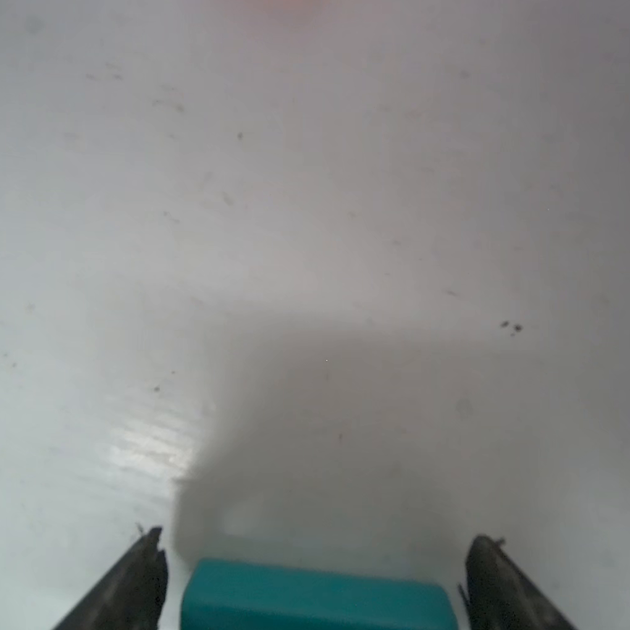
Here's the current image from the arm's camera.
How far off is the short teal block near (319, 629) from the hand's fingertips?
~1.4 cm
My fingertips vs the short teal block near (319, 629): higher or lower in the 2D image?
higher
